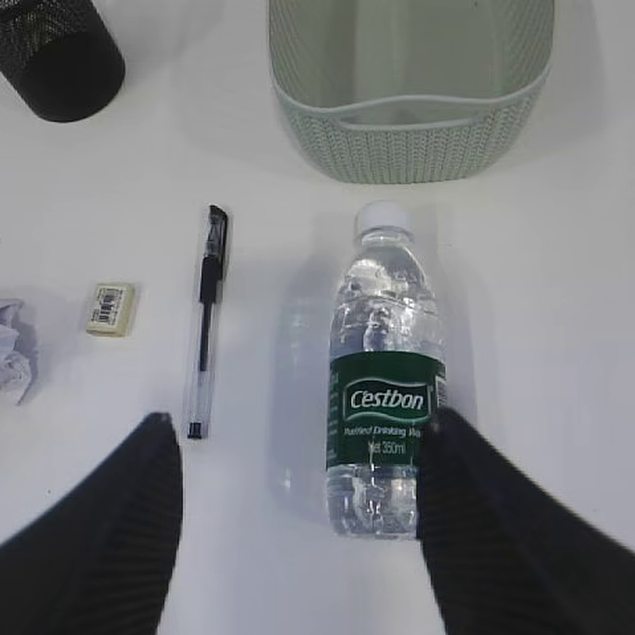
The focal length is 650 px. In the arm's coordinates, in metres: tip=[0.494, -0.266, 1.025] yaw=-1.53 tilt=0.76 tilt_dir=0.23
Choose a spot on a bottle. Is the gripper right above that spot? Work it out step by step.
Bottle: pixel (387, 347)
Spot straight below the gripper: (358, 474)
Offset right in the picture ≈ 0.016 m
Offset up in the picture ≈ 0.059 m
Picture right, in the arm's axes = (cos(yaw), sin(yaw)) = (cos(-1.53), sin(-1.53)) = (0.041, -0.999)
Picture up, in the arm's axes = (-sin(yaw), cos(yaw)) = (0.999, 0.041)
Move = offset right × picture right + offset up × picture up = 0.016 × (0.041, -0.999) + 0.059 × (0.999, 0.041) = (0.060, -0.014) m
Goal = tip + move = (0.494, -0.266) + (0.060, -0.014) = (0.554, -0.280) m
Distance to move = √(0.060² + (-0.014)²) = 0.062 m
Lined up (within 0.02 m)? 0.062 ≥ 0.02, so no
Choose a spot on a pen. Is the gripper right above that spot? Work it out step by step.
Pen: pixel (216, 232)
Spot straight below the gripper: (358, 474)
Offset right in the picture ≈ -0.089 m
Offset up in the picture ≈ 0.154 m
Picture right, in the arm's axes = (cos(yaw), sin(yaw)) = (cos(-1.53), sin(-1.53)) = (0.041, -0.999)
Picture up, in the arm's axes = (-sin(yaw), cos(yaw)) = (0.999, 0.041)
Move = offset right × picture right + offset up × picture up = -0.089 × (0.041, -0.999) + 0.154 × (0.999, 0.041) = (0.150, 0.095) m
Goal = tip + move = (0.494, -0.266) + (0.150, 0.095) = (0.644, -0.171) m
Distance to move = √(0.150² + 0.095²) = 0.178 m
Lined up (within 0.02 m)? 0.178 ≥ 0.02, so no
